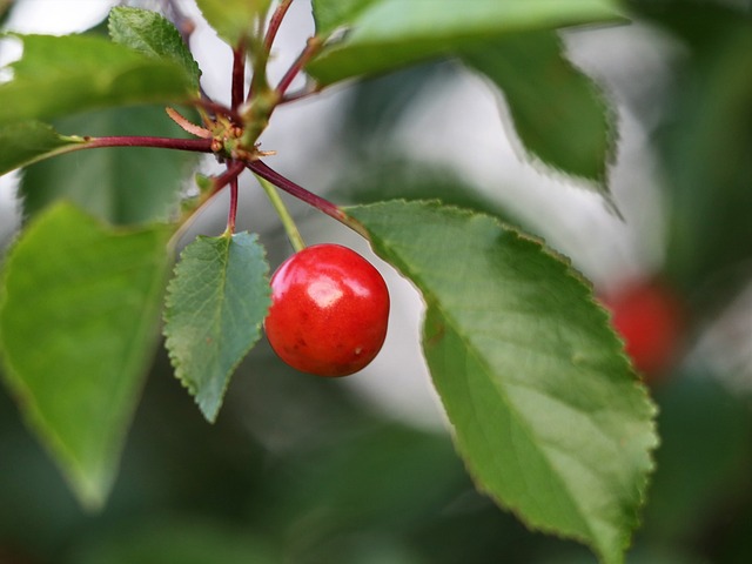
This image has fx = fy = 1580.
1. Is the surface at (484, 393) or is the surface at (555, 146) the farther one from the camera?
The surface at (555, 146)
2. Tell me the depth offset from the surface at (72, 342) to the surface at (584, 96). (in millimeters)
Around 132 mm
3. Say the depth of the cherry at (327, 310). (in millimeters)
Around 232 mm
4. From the camera's point of view, is the leaf at (214, 313) more than 90 mm away?
Yes
5. How much distance lies between the leaf at (214, 313) and the surface at (584, 96), point to point, in millimeters?
Around 137 mm
6. Distance of the cherry at (327, 310) relative to the surface at (72, 342), in millimeters?
Around 46 mm
